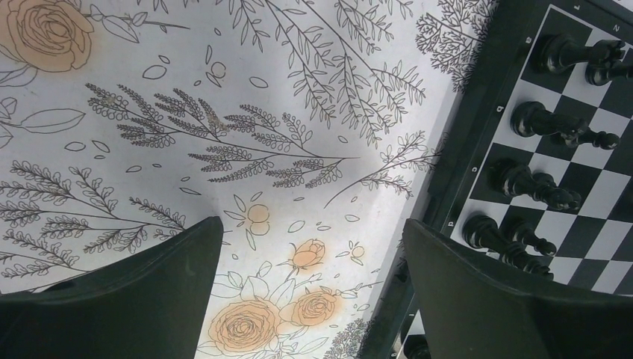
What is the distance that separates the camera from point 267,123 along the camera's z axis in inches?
5.57

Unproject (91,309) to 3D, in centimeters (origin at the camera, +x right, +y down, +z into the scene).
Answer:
(-4.4, 2.5, 6.2)

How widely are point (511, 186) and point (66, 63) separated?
0.203 m

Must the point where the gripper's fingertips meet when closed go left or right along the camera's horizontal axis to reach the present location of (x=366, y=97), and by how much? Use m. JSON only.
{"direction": "right", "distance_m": 0.025}

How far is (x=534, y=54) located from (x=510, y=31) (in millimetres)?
16

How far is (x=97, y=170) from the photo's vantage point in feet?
0.420

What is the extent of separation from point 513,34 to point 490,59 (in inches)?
0.54

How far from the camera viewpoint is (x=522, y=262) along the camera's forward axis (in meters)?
0.150

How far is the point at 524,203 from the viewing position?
0.611 feet

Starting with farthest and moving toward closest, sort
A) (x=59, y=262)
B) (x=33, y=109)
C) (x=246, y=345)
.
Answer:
(x=246, y=345) → (x=59, y=262) → (x=33, y=109)

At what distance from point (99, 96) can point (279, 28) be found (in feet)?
0.241

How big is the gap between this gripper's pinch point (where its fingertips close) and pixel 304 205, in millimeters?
16

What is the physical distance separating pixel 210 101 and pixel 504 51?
0.137 meters

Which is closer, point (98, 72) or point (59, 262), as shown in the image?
point (98, 72)

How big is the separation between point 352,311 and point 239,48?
0.163m

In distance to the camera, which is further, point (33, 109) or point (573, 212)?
point (573, 212)

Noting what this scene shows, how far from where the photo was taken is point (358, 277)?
19.2cm

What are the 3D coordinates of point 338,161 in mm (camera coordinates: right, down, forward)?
(10, -10, 159)

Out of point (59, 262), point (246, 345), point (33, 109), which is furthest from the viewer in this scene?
point (246, 345)

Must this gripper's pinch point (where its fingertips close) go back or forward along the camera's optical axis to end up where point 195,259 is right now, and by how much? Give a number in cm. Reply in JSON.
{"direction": "back", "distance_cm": 3.3}

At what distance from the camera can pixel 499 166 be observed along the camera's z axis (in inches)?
6.66

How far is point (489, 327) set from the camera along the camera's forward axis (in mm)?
75

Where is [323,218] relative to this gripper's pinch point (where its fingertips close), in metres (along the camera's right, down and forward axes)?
(0.005, 0.000, 0.020)

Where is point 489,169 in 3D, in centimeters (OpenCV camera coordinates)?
(9.0, -0.7, 16.8)

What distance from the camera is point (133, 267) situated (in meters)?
0.086

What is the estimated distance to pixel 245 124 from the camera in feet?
0.456
